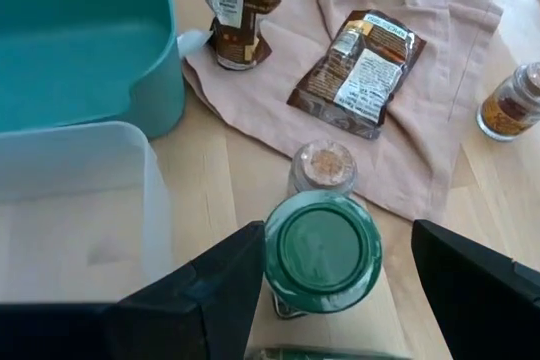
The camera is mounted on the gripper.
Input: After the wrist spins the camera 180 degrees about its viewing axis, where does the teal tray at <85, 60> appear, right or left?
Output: Right.
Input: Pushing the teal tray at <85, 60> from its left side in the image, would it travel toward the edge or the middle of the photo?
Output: The middle.
